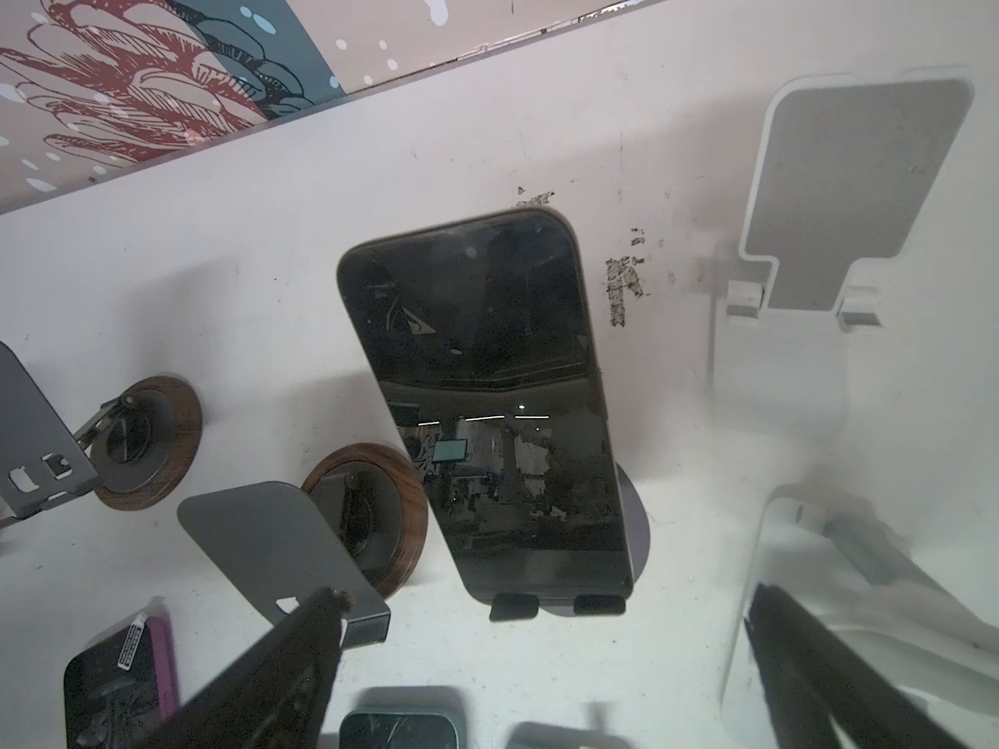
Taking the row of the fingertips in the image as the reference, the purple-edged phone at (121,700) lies below it.
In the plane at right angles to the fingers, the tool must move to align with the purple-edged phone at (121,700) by 262 mm to the left and 200 mm down.
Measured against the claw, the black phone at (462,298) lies left.
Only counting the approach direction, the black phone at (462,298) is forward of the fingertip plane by 52 mm.
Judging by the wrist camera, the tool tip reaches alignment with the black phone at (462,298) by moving up.
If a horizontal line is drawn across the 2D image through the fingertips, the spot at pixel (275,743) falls below it.
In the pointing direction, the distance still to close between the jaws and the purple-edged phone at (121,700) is 85 mm.
